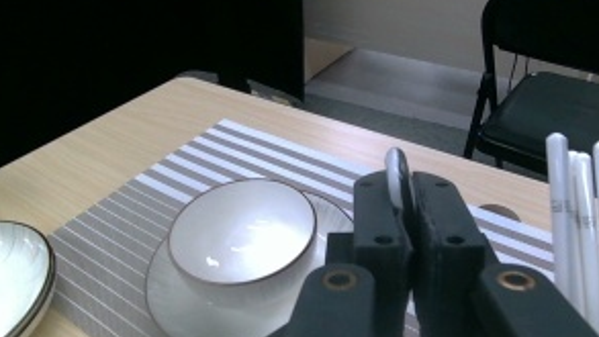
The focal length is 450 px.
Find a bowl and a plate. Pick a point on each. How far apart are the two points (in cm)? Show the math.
Bowl: at (242, 227), depth ~ 37.6 cm
Plate: at (191, 311), depth ~ 36.4 cm
Difference in the image plane ~ 7.8 cm
Depth difference = 37.6 - 36.4 = 1.2 cm
Distance = sqrt(difference in the image plane**2 + depth difference**2) = sqrt(7.8**2 + 1.2**2) = 7.9 cm
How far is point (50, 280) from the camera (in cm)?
35.7
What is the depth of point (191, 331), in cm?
34.4
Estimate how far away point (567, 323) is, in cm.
6.0
